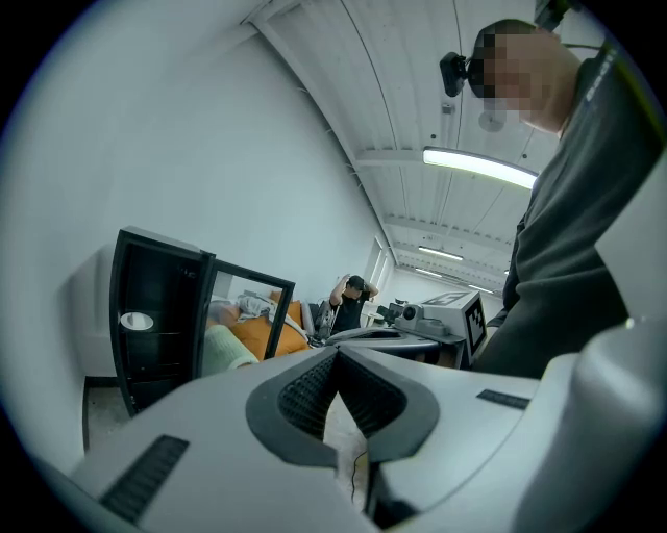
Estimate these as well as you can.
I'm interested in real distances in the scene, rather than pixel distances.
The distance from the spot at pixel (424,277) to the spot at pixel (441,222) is 243 cm.
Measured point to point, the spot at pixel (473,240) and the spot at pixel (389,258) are 256 cm apart.
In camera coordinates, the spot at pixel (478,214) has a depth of 214 cm.
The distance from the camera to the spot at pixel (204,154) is 73 cm.
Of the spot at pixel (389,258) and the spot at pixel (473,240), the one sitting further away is the spot at pixel (389,258).
